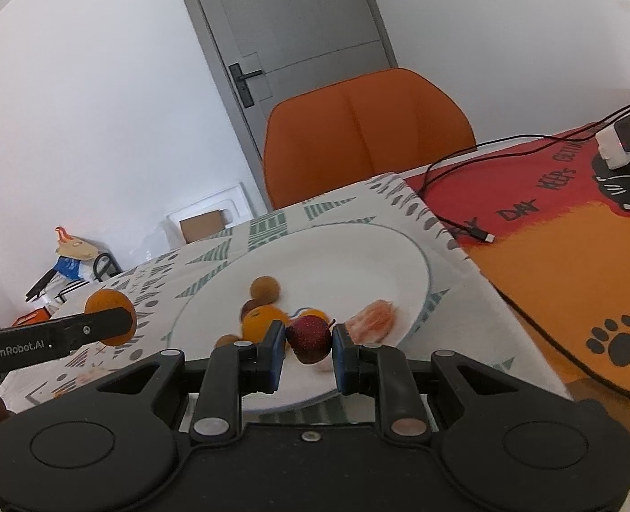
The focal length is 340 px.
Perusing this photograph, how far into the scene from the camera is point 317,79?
4.868 feet

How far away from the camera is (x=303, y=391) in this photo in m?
0.186

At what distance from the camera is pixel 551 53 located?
51.9 cm

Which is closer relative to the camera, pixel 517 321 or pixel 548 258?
pixel 517 321

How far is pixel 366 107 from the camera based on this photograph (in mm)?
721

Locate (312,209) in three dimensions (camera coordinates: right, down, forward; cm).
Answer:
(-0.3, -6.6, 47.8)

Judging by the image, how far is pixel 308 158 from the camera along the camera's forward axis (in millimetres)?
707

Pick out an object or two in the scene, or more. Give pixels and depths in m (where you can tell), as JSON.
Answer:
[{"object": "brownish round fruit", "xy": [265, 289], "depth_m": 0.296}, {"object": "small dark red fruit", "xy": [308, 339], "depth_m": 0.128}, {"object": "cable", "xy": [464, 231]}]

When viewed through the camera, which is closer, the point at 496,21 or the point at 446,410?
the point at 446,410

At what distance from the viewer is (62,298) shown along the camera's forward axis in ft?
5.581

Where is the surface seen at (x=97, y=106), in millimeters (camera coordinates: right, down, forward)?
(-1164, -796, 1395)

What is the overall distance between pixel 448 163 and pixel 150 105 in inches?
60.94

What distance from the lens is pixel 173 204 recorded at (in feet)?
5.568

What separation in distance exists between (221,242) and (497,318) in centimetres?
40.1

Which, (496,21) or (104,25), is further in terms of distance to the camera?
(104,25)

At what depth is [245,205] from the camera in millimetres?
1716

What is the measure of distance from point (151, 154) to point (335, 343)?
5.829 ft

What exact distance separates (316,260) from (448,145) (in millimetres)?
515
